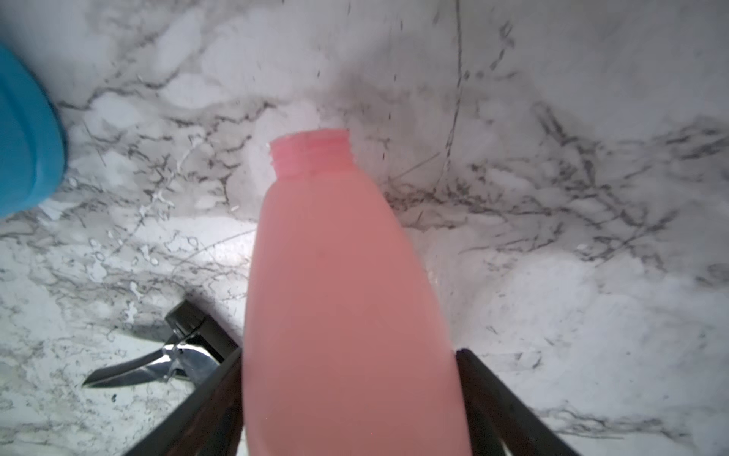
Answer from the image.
ok so the point at [162, 302] and the point at [545, 100], which one is further away from the camera in this shot the point at [162, 302]
please estimate depth for the point at [58, 135] approx. 11.6 centimeters
Depth-wise, which is further back, the point at [292, 127] or the point at [654, 411]? the point at [654, 411]
Give the depth of the point at [485, 174] relative to the camera. approx. 10.9 centimeters
distance from camera to the point at [545, 220]? approx. 11.4 centimeters
Give the 3D distance separating the point at [545, 100] and the point at [654, 411]. approx. 18.2 centimeters
